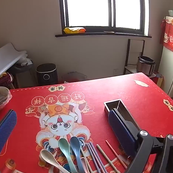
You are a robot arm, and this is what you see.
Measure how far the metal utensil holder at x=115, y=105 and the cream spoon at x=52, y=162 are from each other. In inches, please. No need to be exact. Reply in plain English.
A string stretched from the metal utensil holder at x=115, y=105 to the cream spoon at x=52, y=162 would measure 15 in.
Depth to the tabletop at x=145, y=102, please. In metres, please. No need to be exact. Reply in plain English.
From the viewpoint of this photo, the tabletop at x=145, y=102 is 0.59 m away.
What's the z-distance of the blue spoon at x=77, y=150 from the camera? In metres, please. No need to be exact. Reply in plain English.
The blue spoon at x=77, y=150 has a depth from the camera of 0.36 m.
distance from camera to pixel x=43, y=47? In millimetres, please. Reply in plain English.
The distance between the lens and pixel x=43, y=47 is 1193 mm.
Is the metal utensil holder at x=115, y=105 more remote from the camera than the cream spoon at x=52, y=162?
Yes
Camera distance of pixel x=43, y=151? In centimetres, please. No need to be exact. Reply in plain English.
In this image, the depth of pixel x=43, y=151 is roughly 33 cm.
